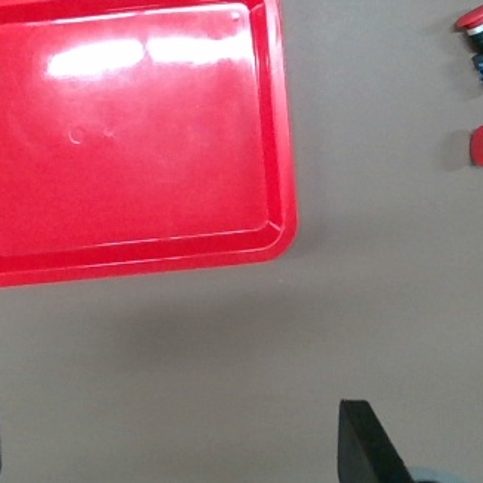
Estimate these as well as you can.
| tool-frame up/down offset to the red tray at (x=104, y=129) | 0.090 meters up |
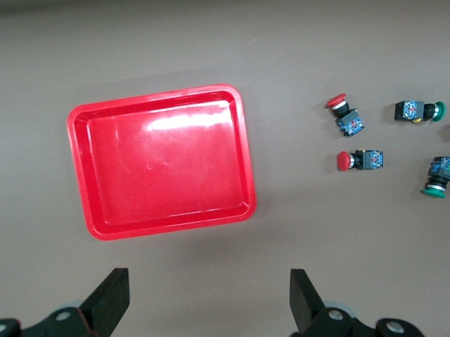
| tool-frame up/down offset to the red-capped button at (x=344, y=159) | 0.053 meters up |
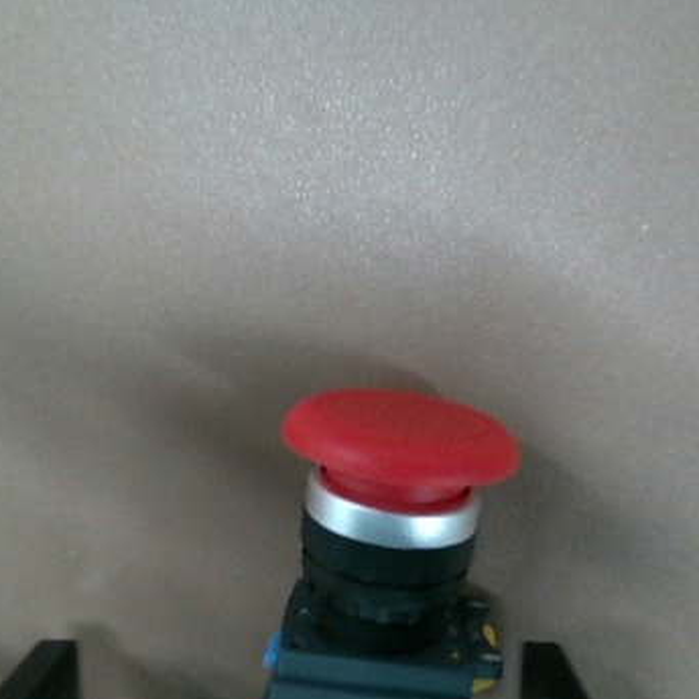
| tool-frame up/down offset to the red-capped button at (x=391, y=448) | 0.053 meters up |
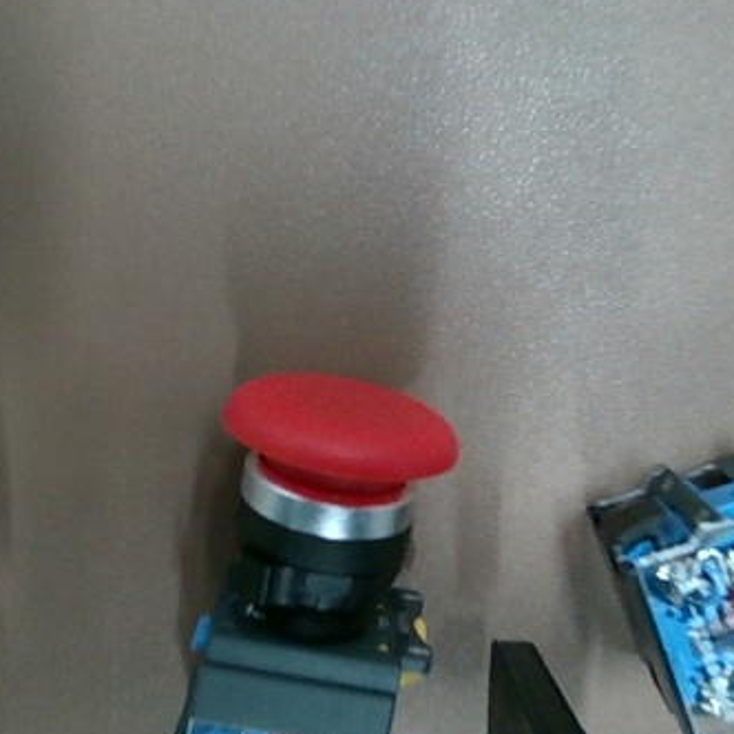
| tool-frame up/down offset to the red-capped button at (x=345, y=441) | 0.049 meters up |
